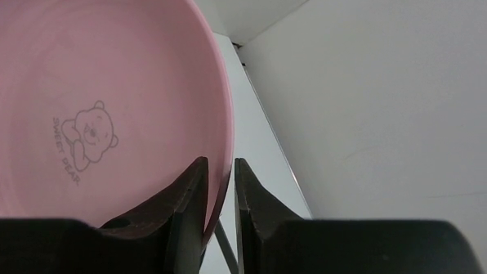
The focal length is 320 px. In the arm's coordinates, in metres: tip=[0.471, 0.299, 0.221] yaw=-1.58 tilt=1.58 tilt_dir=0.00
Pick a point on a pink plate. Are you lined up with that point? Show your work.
Pink plate: pixel (97, 95)
Going straight down, the gripper lands at: (220, 164)
Error right in the image ≈ -0.049 m
Error up in the image ≈ 0.048 m
Image right, in the arm's axes = (cos(yaw), sin(yaw)) = (cos(-1.58), sin(-1.58)) = (-0.009, -1.000)
Image up, in the arm's axes = (-sin(yaw), cos(yaw)) = (1.000, -0.009)
Move = error right · image right + error up · image up = -0.049 · (-0.009, -1.000) + 0.048 · (1.000, -0.009) = (0.048, 0.049) m
Target = tip + move = (0.471, 0.299) + (0.048, 0.049) = (0.519, 0.348) m
Distance to move = √(0.048² + 0.049²) = 0.069 m
Lined up (within 0.02 m)? 0.069 ≥ 0.02, so no
